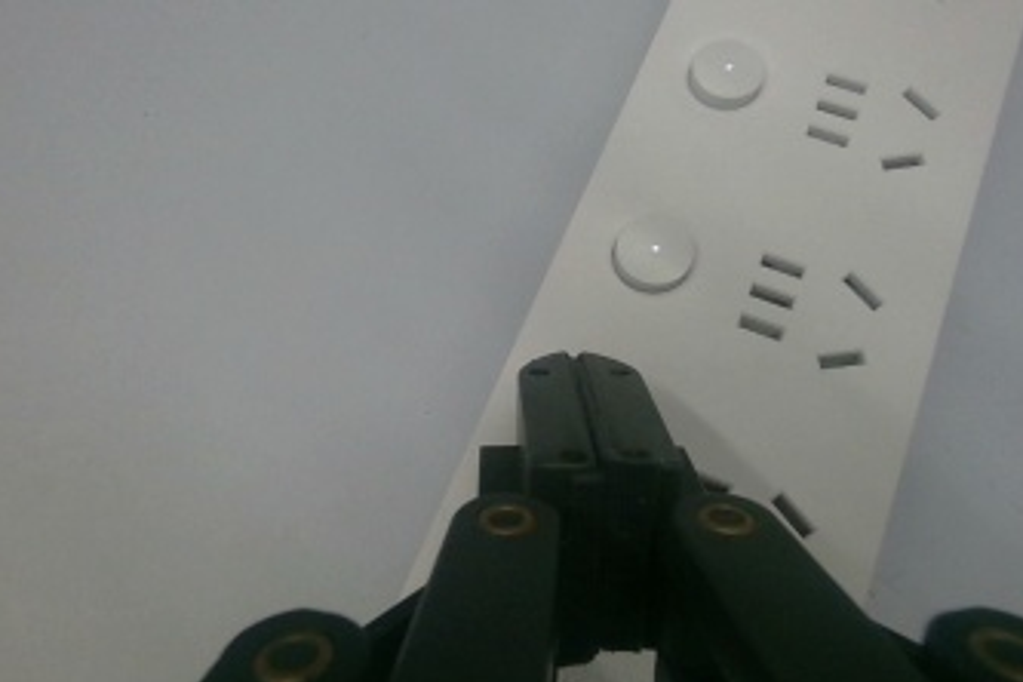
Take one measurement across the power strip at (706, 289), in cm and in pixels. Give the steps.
Actual size ≈ 6.6 cm
Opposite edges: (561, 250), (932, 351)
Size in the image = √((932 − 561)² + (351 − 250)²) = 385 px
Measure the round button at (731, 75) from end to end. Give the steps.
Actual size ≈ 1.4 cm
Opposite edges: (689, 75), (763, 75)
Size in the image = 763 − 689 = 74 px
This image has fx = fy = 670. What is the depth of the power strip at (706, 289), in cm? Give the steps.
Distance = focal length × actual size ÷ size in the image = 670 × 6.6 ÷ 385 = 11.5 cm
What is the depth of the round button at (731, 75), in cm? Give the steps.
Distance = focal length × actual size ÷ size in the image = 670 × 1.4 ÷ 74 = 12.7 cm
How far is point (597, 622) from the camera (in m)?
0.07
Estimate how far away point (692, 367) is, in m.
0.12
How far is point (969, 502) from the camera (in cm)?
13.5
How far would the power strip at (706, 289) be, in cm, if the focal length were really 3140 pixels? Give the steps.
Distance = focal length × actual size ÷ size in the image = 3140 × 6.6 ÷ 385 = 53.8 cm
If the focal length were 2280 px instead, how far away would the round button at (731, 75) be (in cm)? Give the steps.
Distance = focal length × actual size ÷ size in the image = 2280 × 1.4 ÷ 74 = 43.1 cm
